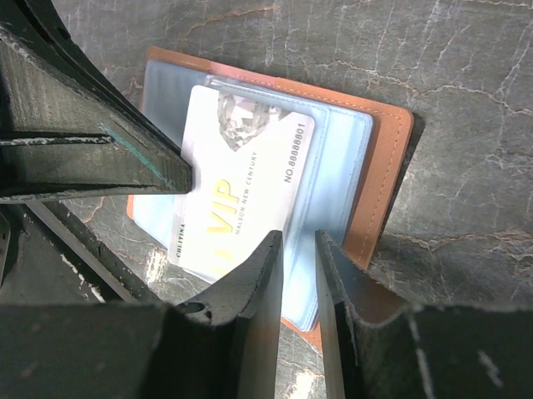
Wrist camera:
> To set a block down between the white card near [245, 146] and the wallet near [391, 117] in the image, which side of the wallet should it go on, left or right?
left
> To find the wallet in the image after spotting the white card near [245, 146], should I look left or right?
right
